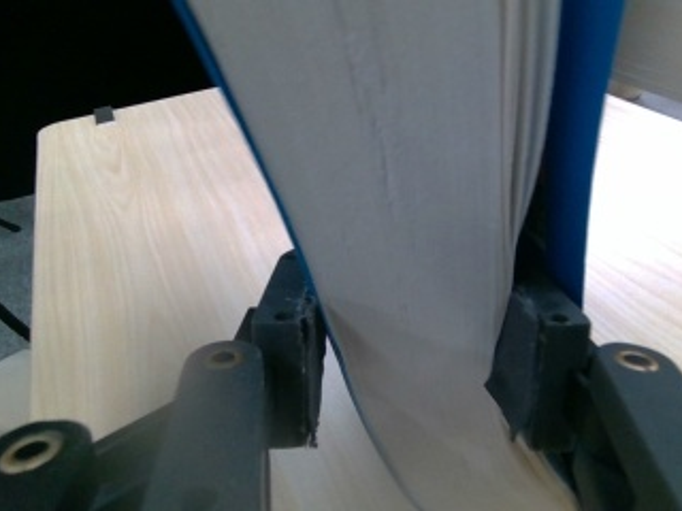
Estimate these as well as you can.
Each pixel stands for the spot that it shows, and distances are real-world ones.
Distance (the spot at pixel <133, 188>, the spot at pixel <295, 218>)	15.7 inches
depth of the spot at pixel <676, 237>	12.6 inches
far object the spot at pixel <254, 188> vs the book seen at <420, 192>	the spot at pixel <254, 188>
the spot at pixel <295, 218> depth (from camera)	3.1 inches
